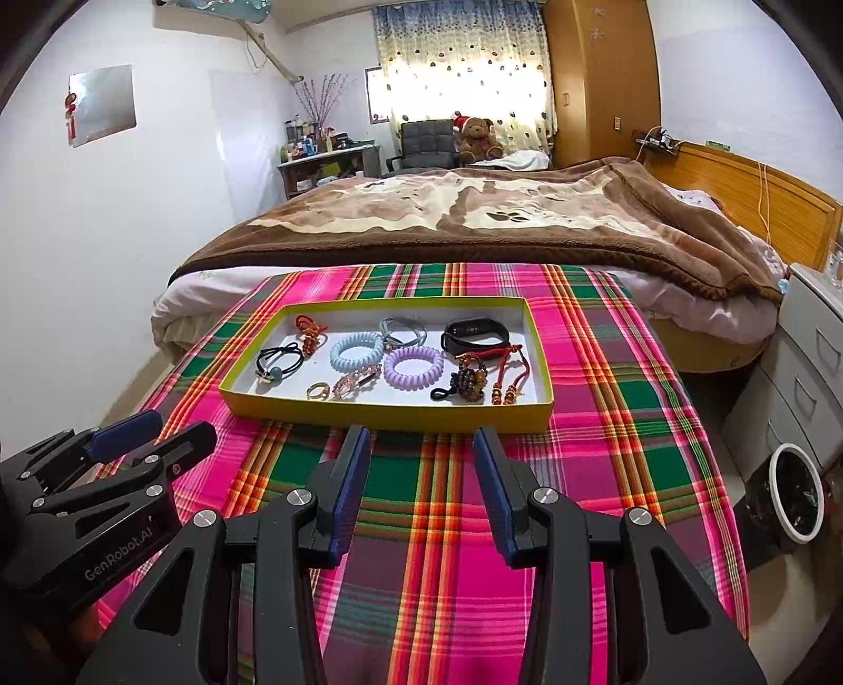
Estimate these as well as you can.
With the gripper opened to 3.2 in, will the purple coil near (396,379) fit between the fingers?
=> Yes.
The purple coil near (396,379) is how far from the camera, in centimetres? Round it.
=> Around 28 cm.
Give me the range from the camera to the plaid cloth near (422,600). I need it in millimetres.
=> Around 144 mm.
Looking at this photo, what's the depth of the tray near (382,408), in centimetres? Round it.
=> Around 22 cm.
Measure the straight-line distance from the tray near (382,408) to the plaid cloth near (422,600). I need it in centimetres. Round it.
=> Around 13 cm.
